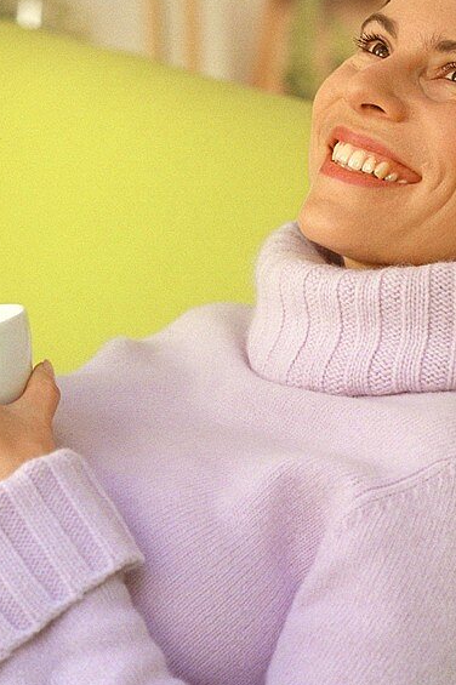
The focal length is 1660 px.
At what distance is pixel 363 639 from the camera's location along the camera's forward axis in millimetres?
1066

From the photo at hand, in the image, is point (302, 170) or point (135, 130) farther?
point (135, 130)

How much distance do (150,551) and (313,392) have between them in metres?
0.21

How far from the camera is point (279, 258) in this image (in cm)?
140

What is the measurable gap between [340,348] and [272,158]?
56 centimetres

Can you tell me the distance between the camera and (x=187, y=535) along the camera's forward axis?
3.93 ft

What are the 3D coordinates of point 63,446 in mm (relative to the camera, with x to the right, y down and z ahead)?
(-129, 82, 1298)

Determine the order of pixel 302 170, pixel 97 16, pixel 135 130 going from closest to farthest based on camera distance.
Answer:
pixel 302 170, pixel 135 130, pixel 97 16

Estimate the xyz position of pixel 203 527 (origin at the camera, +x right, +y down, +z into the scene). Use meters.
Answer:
(-0.02, 0.13, 1.20)

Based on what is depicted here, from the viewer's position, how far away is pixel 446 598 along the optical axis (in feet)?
3.55

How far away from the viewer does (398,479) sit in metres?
1.14

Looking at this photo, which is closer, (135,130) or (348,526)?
(348,526)

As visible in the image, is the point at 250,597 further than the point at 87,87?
No

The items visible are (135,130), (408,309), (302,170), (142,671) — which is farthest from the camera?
(135,130)

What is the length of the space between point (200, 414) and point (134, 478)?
0.41ft

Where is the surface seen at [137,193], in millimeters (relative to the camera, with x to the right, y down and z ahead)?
(-108, -179, 1994)

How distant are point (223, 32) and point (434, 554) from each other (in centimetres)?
312

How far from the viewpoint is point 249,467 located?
4.04ft

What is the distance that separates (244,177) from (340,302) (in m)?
0.56

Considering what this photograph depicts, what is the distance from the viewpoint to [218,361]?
142 cm

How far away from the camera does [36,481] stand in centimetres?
111

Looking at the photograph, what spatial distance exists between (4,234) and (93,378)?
2.57 ft

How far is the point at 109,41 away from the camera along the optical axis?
4087 millimetres
